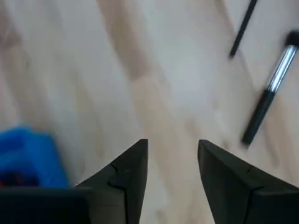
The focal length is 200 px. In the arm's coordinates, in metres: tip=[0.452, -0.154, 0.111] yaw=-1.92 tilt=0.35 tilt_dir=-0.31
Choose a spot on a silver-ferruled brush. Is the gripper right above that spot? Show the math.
Silver-ferruled brush: pixel (272, 86)
Spot straight below the gripper: (165, 128)
Offset right in the picture: about 0.116 m
Offset up in the picture: about 0.047 m
Picture right, in the arm's axes = (cos(yaw), sin(yaw)) = (cos(-1.92), sin(-1.92)) = (-0.342, -0.940)
Picture up, in the arm's axes = (-sin(yaw), cos(yaw)) = (0.940, -0.342)
Move = offset right * picture right + offset up * picture up = 0.116 * (-0.342, -0.940) + 0.047 * (0.940, -0.342) = (0.005, -0.125) m
New position = tip + move = (0.452, -0.154) + (0.005, -0.125) = (0.457, -0.279) m
Length of the move = sqrt(0.005^2 + (-0.125)^2) = 0.125 m
Lined up (within 0.02 m)? 0.125 >= 0.02, so no
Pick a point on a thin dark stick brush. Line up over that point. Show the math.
Thin dark stick brush: pixel (242, 29)
Spot straight below the gripper: (165, 128)
Offset right in the picture: about 0.082 m
Offset up in the picture: about 0.110 m
Picture right, in the arm's axes = (cos(yaw), sin(yaw)) = (cos(-1.92), sin(-1.92)) = (-0.342, -0.940)
Picture up, in the arm's axes = (-sin(yaw), cos(yaw)) = (0.940, -0.342)
Move = offset right * picture right + offset up * picture up = 0.082 * (-0.342, -0.940) + 0.110 * (0.940, -0.342) = (0.075, -0.115) m
New position = tip + move = (0.452, -0.154) + (0.075, -0.115) = (0.527, -0.269) m
Length of the move = sqrt(0.075^2 + (-0.115)^2) = 0.137 m
Lined up already (within 0.02 m)? 0.137 >= 0.02, so no
